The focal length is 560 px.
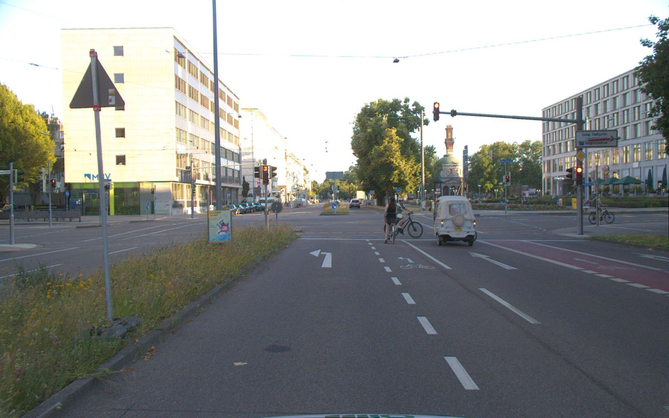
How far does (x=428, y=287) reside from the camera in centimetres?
1017

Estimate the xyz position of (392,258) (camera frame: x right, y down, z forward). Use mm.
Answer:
(1438, 1375, 15444)

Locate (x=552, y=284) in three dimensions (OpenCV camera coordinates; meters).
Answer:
(3.99, 1.42, 10.58)

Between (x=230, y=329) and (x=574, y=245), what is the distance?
55.8 ft

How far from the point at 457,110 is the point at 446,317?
67.6 ft

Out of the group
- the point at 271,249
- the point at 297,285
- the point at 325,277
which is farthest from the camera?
the point at 271,249

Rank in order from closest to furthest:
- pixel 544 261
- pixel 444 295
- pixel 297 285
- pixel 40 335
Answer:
1. pixel 40 335
2. pixel 444 295
3. pixel 297 285
4. pixel 544 261

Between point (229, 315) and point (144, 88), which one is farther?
point (144, 88)

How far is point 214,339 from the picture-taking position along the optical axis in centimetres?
626

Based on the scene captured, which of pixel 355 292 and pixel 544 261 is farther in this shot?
pixel 544 261

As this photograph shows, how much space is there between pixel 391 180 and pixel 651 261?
64.7 metres

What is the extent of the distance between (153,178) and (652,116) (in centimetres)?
6062

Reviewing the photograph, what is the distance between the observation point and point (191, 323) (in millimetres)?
6968

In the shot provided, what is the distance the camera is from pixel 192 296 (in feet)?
26.4

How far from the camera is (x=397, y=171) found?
75669mm

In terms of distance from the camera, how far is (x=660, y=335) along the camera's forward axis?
21.6 ft

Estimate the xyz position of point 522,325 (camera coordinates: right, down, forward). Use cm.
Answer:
(231, 145, 712)

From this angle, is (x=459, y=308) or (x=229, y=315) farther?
(x=459, y=308)

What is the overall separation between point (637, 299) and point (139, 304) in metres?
7.56

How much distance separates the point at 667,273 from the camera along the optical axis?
12270 mm

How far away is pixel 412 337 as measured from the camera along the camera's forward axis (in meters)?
6.46

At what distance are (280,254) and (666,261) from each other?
410 inches

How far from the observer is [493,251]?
17.8 metres
